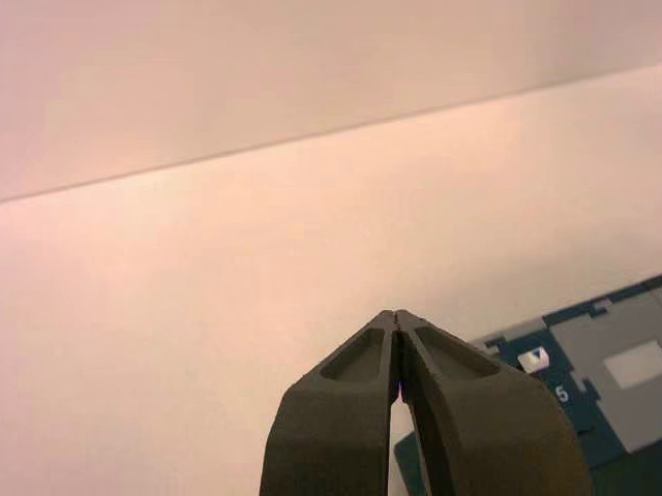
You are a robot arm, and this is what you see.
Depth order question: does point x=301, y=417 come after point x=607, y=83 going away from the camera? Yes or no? no
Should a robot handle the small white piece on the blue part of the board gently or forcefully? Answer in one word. Gently
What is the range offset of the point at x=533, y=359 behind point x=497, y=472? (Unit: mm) The gap is 252 millimetres.
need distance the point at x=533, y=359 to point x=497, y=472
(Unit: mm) About 285 millimetres, straight-line.
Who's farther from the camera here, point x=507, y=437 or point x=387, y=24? I'd go with point x=387, y=24.
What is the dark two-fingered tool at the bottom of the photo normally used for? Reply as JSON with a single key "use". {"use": "gripping and picking up objects"}
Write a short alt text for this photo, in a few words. Dark gripper near a blue-and-grey board
